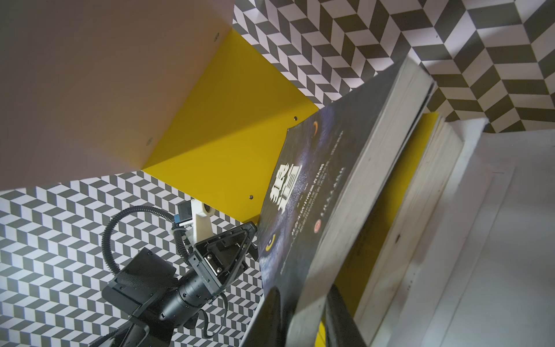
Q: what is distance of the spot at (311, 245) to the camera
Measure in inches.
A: 3.0 in
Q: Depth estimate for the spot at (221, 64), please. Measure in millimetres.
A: 261 mm
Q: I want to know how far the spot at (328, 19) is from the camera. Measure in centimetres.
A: 22.7 cm
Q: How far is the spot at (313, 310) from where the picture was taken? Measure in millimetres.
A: 71 mm
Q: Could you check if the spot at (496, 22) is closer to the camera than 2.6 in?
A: No
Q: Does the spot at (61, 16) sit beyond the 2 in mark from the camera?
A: Yes
